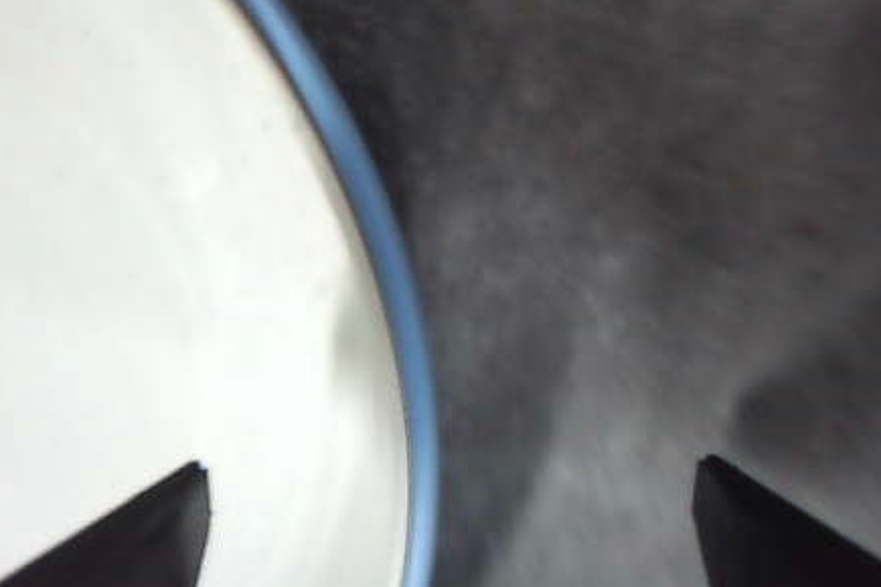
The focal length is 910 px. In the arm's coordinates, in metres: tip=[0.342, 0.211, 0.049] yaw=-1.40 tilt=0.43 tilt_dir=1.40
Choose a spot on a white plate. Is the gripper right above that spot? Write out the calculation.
White plate: pixel (49, 294)
Where the gripper would land: (507, 437)
Offset right in the picture ≈ -0.078 m
Offset up in the picture ≈ 0.017 m
Picture right, in the arm's axes = (cos(yaw), sin(yaw)) = (cos(-1.40), sin(-1.40)) = (0.170, -0.985)
Picture up, in the arm's axes = (-sin(yaw), cos(yaw)) = (0.985, 0.170)
Move = offset right × picture right + offset up × picture up = -0.078 × (0.170, -0.985) + 0.017 × (0.985, 0.170) = (0.003, 0.080) m
Target = tip + move = (0.342, 0.211) + (0.003, 0.080) = (0.345, 0.291) m
Length of the move = √(0.003² + 0.080²) = 0.080 m
Lined up (within 0.02 m)? 0.080 ≥ 0.02, so no
